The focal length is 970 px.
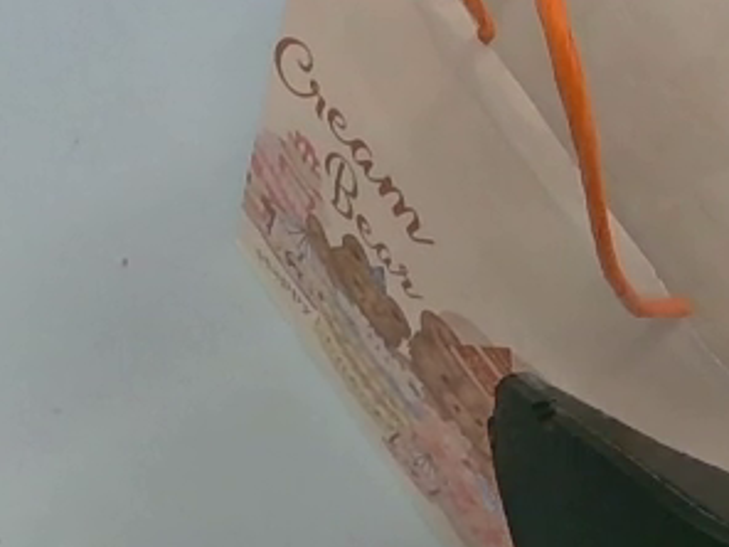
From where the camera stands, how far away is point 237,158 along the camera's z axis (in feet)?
1.62

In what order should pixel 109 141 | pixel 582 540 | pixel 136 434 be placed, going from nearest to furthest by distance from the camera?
pixel 582 540
pixel 136 434
pixel 109 141

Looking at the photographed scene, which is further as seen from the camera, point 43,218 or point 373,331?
point 43,218

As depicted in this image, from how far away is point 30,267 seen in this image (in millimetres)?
457

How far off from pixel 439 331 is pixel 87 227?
225 millimetres

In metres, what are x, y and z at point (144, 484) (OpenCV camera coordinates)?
(-0.102, 0.098, 0.436)

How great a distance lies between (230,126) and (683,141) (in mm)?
228

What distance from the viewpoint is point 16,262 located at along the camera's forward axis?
457 mm

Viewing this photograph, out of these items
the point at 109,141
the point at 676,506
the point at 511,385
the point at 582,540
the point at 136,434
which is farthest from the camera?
the point at 109,141

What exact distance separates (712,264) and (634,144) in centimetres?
5.5

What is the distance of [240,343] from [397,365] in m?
0.12

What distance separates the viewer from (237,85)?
1.668ft

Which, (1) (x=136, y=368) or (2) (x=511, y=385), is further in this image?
(1) (x=136, y=368)

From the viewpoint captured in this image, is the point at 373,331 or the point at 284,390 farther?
the point at 284,390

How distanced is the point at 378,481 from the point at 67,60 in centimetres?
26.9

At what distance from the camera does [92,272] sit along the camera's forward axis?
0.46 meters

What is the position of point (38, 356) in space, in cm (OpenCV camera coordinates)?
(-15.6, 3.9, 44.5)

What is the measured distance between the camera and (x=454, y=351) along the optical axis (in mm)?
316

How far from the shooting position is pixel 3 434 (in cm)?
43.0

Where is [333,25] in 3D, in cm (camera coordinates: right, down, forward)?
(-0.9, -7.1, 27.8)

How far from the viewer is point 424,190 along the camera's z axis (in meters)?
0.28

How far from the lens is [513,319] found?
0.887ft
